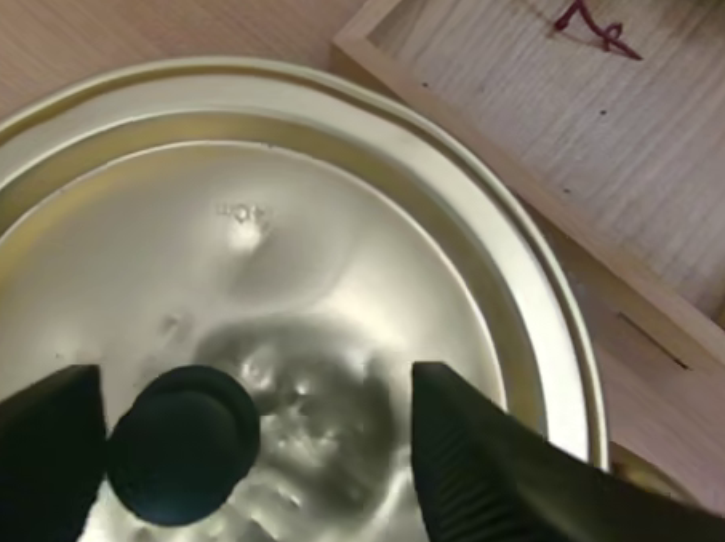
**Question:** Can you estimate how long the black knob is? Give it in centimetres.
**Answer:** 3.3

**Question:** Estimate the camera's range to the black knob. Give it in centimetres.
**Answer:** 10.8

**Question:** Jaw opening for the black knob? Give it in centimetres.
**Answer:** 2.3

